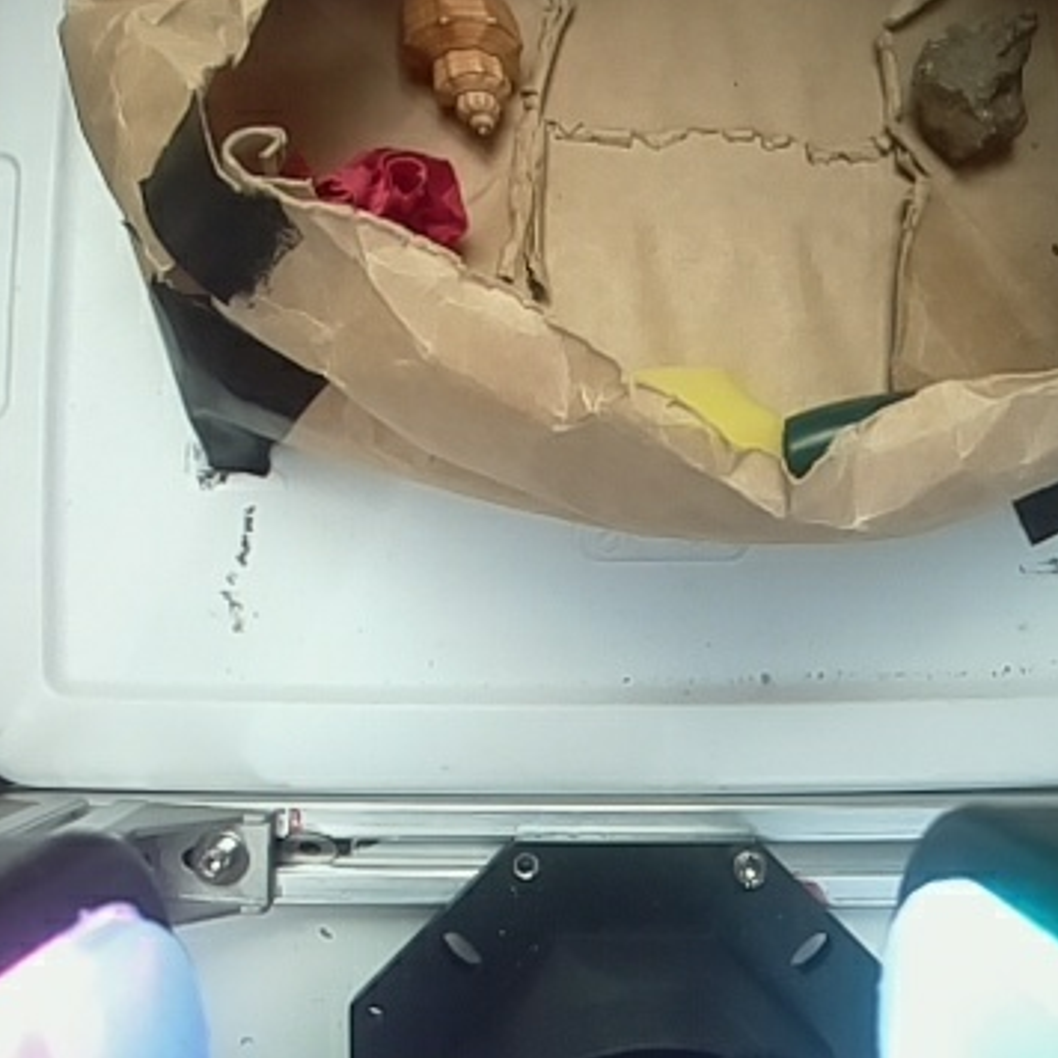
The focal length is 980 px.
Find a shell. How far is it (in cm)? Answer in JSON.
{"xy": [450, 25], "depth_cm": 25.7}
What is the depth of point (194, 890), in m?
0.27
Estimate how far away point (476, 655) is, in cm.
27.7
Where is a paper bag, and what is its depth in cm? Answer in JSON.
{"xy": [485, 375], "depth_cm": 15.9}
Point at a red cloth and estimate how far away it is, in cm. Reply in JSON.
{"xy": [396, 188], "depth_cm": 24.8}
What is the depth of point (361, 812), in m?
0.28
